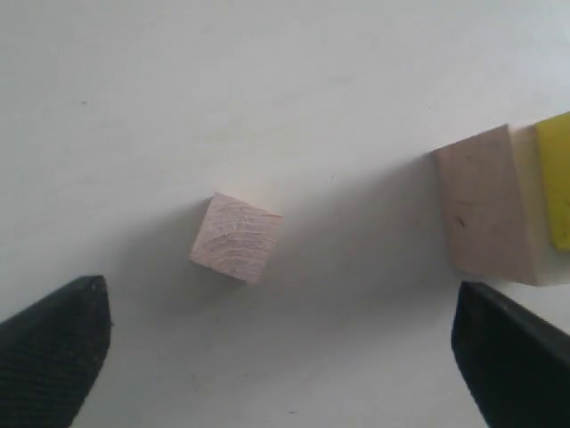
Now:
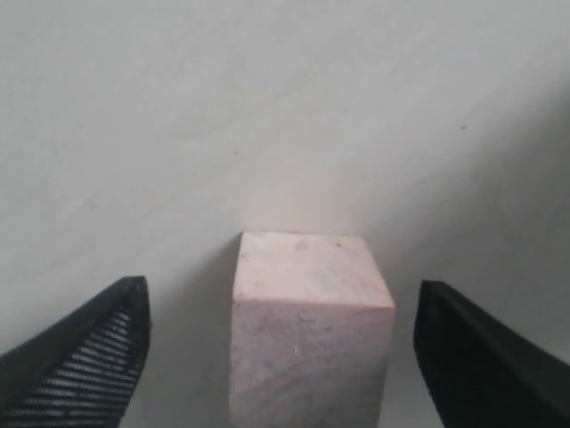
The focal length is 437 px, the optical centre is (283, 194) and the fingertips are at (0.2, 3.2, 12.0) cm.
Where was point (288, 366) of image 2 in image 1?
[228, 233]
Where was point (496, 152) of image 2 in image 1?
[345, 194]
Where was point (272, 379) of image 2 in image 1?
[219, 237]
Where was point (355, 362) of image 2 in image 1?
[259, 240]
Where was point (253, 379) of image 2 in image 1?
[210, 235]
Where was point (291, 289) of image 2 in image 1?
[239, 199]
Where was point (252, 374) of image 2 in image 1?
[210, 232]
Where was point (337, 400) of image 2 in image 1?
[245, 258]
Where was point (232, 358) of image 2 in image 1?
[203, 222]
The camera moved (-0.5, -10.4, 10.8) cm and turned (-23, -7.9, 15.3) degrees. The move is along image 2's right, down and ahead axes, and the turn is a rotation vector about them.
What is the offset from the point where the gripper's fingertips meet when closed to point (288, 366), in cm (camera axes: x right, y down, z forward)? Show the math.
Same point in image 1: (228, 233)
Lens distortion: small
Without the rotation = (228, 233) rotated by (23, 7.9, -15.3) degrees = (276, 61)
Disparity in y = 61 - 366 = -305 px
Pixels from centre = 61 - 194 = -133 px
Depth = (focal length * move down - pixels from centre * move ahead) / disparity = (437 * (-10.4) - (-133) * 10.8) / (-305) = (-4544.8 - (-1436.4)) / (-305) = -3108.4 / (-305) = 10.2 cm
Right of the camera = (x - centre x) * depth / focal length = (288 - 283) * 10.2 / 437 = 0.1 cm
Down from the camera = (y - centre y) * depth / focal length = (366 - 194) * 10.2 / 437 = 4.0 cm
Offset = (right, down, depth) - fingertips = (0.1, 4.0, 10.2) - (0.2, 3.2, 12.0) = (-0.1, 0.8, -1.8) cm
Between the fingers? yes
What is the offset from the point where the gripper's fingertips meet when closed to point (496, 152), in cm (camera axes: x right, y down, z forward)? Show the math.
Same point in image 1: (345, 194)
Lens distortion: small
Without the rotation = (345, 194) rotated by (23, 7.9, -15.3) degrees = (389, -21)
Disparity in y = -21 - 152 = -173 px
Pixels from centre = -21 - 194 = -215 px
Depth = (focal length * move down - pixels from centre * move ahead) / disparity = (437 * (-10.4) - (-215) * 10.8) / (-173) = (-4544.8 - (-2322)) / (-173) = -2222.8 / (-173) = 12.8 cm
Right of the camera = (x - centre x) * depth / focal length = (496 - 283) * 12.8 / 437 = 6.2 cm
Down from the camera = (y - centre y) * depth / focal length = (152 - 194) * 12.8 / 437 = -1.2 cm
Offset = (right, down, depth) - fingertips = (6.2, -1.2, 12.8) - (0.2, 3.2, 12.0) = (6.0, -4.4, 0.8) cm
Between the fingers? no
